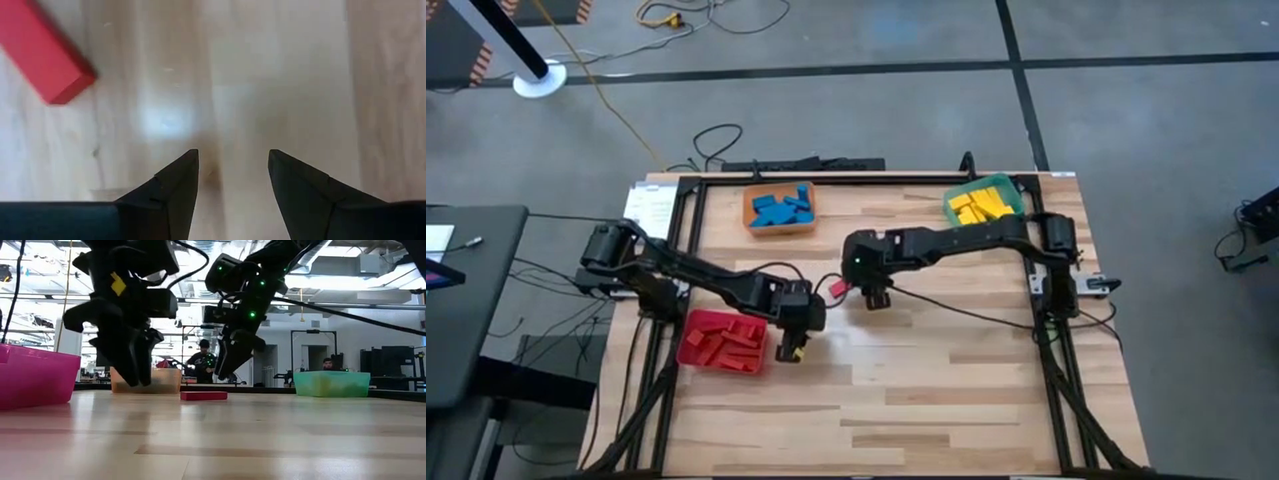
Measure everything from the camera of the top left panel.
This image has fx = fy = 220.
how much do we translate the arm in the plane perpendicular to the gripper's axis to target the block at (43, 56)
=> Left: 10.9 centimeters, up: 4.9 centimeters.
After a 5 centimeters push forward along its pointing axis, is the end effector still shy of the block at (43, 56)? Yes or no?
=> No.
